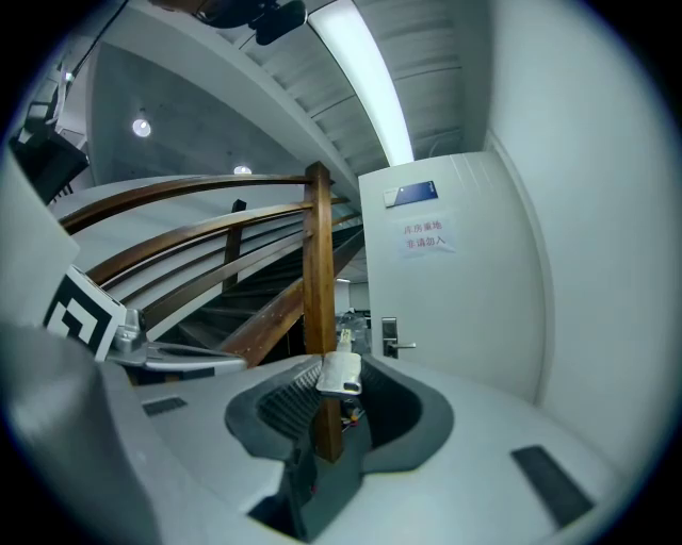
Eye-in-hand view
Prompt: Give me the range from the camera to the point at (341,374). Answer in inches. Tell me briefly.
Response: The depth of the point at (341,374) is 3.8 inches.

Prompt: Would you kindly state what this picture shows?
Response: The picture shows a wide-angle view from a gripper-mounted camera of an interior with a wooden stair railing and a light-coloured door.

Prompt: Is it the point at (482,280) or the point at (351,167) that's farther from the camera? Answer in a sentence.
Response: Between the point at (482,280) and the point at (351,167), the one lying at greater depth is the point at (351,167).

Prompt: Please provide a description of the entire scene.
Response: The fisheye view shows an indoor space with a brown wooden staircase and railing beside a pale door that bears a sign and a paper notice with red Chinese characters. A long bright light runs along the ceiling above. In the foreground is the gripper, with white and dark grey parts, and a black-and-white square marker is visible on the left.

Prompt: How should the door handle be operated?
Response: Grip the lever and press it down gently before moving the door.

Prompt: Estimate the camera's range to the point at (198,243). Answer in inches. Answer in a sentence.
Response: Relative to the camera, the point at (198,243) sits at a depth of 57.6 inches.

